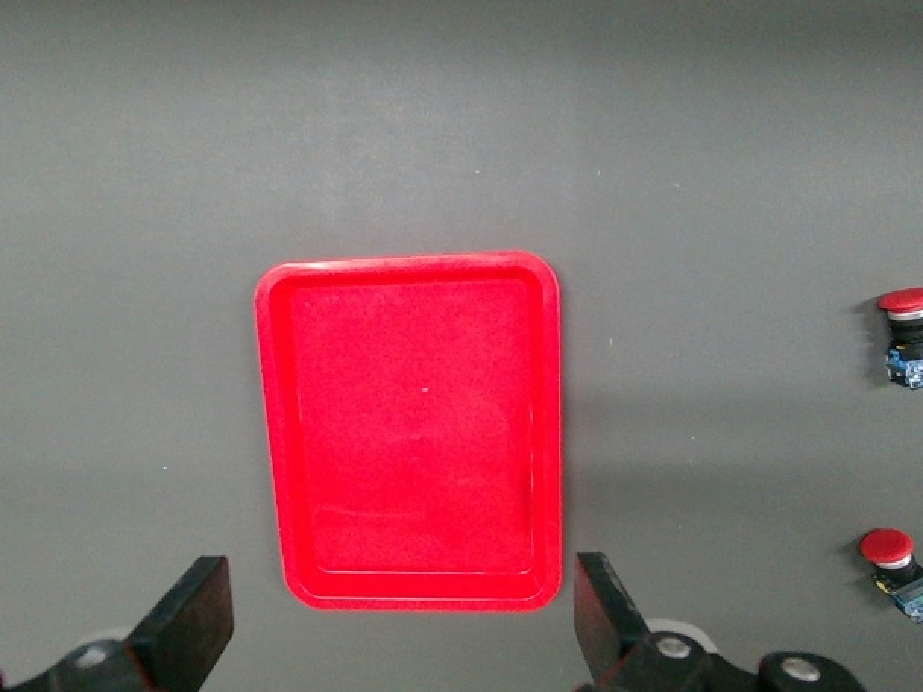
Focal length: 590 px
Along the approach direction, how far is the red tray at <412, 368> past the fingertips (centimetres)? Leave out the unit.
38.3
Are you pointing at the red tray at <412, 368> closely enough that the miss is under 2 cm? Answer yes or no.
No
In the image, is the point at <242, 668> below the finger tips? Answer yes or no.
Yes
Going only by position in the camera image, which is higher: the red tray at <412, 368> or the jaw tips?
The red tray at <412, 368>
